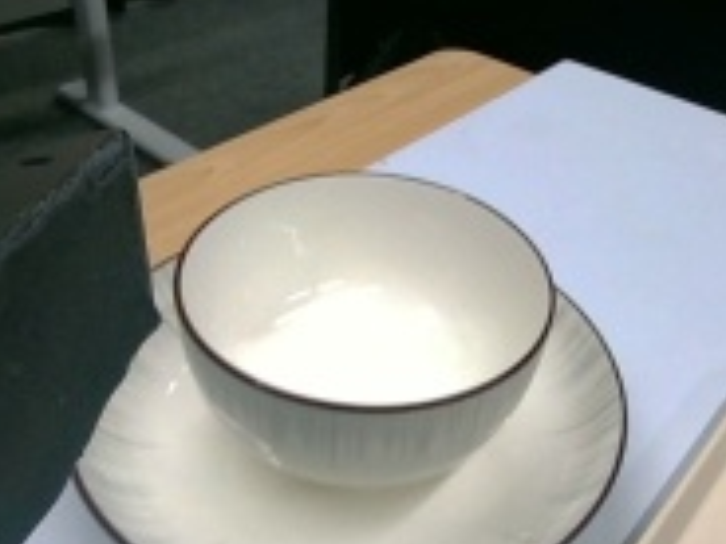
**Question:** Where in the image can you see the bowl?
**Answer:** (x=364, y=309)

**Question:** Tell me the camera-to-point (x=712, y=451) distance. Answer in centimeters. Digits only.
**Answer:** 28.7

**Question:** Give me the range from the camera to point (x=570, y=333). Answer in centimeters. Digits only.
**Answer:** 31.6

